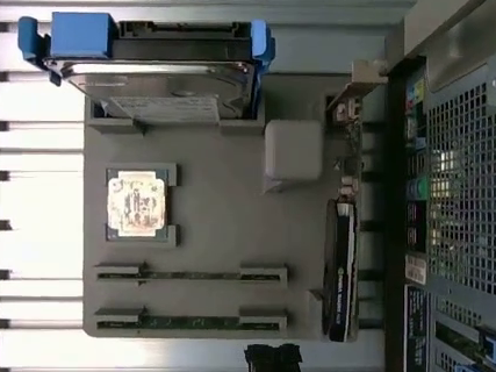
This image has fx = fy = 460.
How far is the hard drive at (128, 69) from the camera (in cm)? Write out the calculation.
Real size ≈ 11.0 cm
Opposite edges: (35, 65), (260, 75)
Apparent size = sqrt((260 - 35)^2 + (75 - 65)^2) = 225 px
Distance from the camera = focal length * real size / apparent size = 460 * 11.0 / 225 = 22.5 cm
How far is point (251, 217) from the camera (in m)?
0.36
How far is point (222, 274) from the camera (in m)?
0.36
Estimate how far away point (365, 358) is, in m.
0.37
